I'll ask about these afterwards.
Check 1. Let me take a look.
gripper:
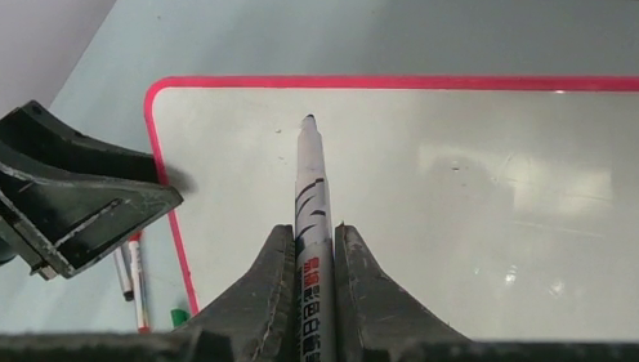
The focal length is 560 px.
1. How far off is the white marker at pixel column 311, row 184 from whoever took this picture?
13.9 centimetres
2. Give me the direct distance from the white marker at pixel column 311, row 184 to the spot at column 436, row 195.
16.5 centimetres
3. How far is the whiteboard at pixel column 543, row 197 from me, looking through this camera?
26.8 centimetres
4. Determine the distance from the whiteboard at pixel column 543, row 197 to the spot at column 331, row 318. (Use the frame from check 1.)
21.3 centimetres
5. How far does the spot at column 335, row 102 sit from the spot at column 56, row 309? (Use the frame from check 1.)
44.9 centimetres
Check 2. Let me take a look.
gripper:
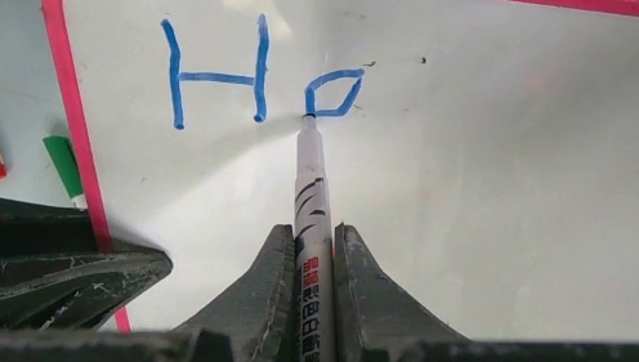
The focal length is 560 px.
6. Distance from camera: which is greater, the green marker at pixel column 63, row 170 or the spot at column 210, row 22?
the green marker at pixel column 63, row 170
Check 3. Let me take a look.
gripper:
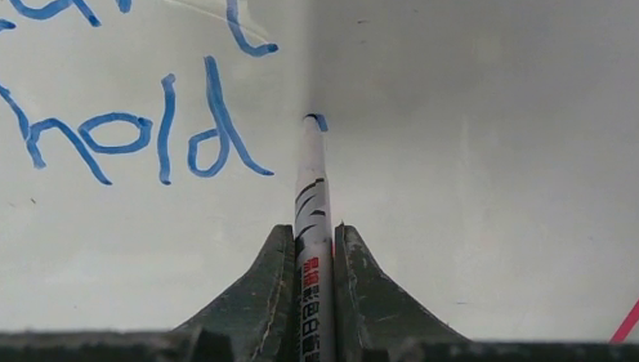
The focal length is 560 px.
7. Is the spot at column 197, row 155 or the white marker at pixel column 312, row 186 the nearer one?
the white marker at pixel column 312, row 186
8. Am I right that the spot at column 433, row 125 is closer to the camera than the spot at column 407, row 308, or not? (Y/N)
N
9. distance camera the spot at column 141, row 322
26.2 centimetres
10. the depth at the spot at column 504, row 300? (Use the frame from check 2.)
25.9 centimetres
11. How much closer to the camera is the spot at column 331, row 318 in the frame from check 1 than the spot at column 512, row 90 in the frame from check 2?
9.3 centimetres
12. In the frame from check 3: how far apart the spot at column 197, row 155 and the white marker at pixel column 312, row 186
6.3 centimetres
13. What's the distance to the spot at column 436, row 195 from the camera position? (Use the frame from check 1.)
29.2 centimetres
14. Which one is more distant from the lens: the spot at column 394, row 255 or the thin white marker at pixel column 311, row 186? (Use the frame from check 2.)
the spot at column 394, row 255
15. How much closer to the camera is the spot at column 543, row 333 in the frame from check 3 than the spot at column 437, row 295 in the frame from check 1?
4.2 centimetres
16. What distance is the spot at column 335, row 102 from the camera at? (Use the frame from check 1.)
29.5 centimetres
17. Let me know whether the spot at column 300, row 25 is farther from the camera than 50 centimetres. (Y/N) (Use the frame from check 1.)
Y
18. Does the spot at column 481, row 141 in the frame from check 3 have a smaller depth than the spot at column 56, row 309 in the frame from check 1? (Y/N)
Y
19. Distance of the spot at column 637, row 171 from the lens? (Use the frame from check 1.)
24.4 centimetres
